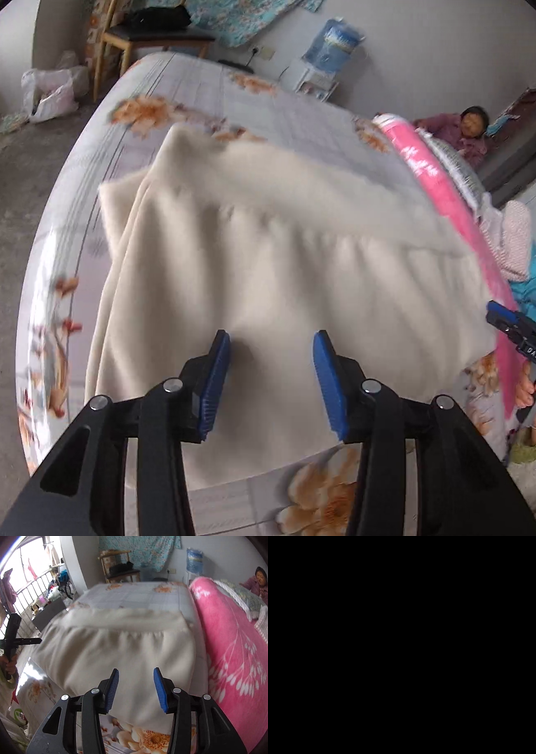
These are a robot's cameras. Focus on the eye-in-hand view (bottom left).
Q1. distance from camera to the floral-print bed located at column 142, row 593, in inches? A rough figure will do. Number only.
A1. 15

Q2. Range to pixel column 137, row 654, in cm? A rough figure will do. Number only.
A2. 17

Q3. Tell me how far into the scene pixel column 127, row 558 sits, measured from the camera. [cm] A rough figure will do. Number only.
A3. 102

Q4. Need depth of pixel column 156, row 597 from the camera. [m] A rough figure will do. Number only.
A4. 0.35

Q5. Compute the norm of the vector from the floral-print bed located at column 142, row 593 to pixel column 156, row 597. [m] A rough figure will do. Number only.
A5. 0.07

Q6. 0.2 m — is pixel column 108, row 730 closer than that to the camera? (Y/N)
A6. Y

